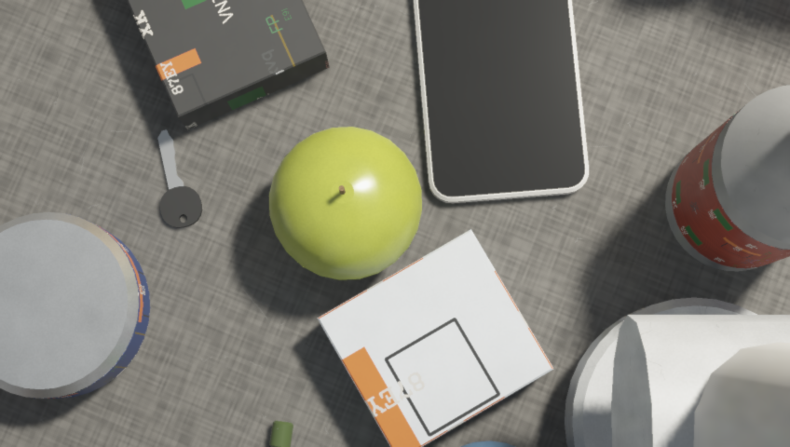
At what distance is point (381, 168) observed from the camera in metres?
0.545

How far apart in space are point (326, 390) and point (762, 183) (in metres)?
0.227

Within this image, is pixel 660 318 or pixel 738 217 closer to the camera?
pixel 660 318

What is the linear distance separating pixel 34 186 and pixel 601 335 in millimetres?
282

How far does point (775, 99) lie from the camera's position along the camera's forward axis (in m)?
0.492

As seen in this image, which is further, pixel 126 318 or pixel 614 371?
pixel 126 318

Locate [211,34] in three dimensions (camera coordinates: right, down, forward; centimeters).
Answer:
(-8.6, -8.9, 58.5)

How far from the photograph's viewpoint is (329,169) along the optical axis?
54.1 centimetres

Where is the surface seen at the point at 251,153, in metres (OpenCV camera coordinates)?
(-0.070, -0.034, 0.607)

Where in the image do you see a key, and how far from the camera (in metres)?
[177,191], 0.601 metres

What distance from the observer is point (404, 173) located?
552mm

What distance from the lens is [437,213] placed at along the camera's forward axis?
0.602 metres

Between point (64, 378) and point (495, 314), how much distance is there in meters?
0.196

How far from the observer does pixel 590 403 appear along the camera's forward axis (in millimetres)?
555

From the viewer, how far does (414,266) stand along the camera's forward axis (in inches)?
22.41

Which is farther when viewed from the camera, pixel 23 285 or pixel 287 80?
pixel 287 80

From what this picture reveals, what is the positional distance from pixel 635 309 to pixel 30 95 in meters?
0.313

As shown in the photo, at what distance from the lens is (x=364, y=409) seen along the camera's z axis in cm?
59.0
